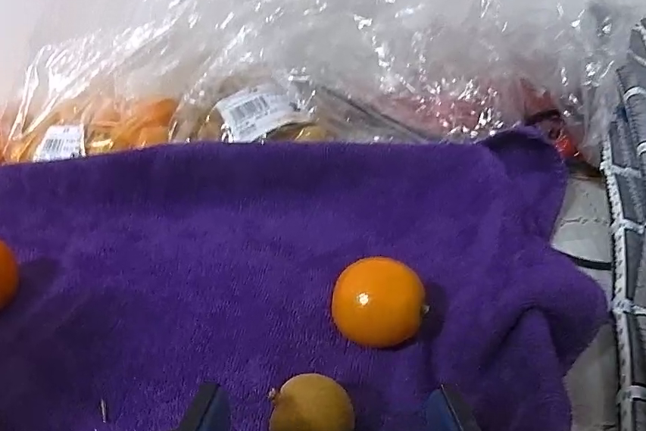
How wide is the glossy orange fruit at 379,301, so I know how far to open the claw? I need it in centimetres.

About 3.4 centimetres, judging by the image.

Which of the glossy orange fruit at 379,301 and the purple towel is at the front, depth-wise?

the glossy orange fruit

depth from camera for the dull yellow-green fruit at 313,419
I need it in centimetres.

I'd say 13.4 centimetres.

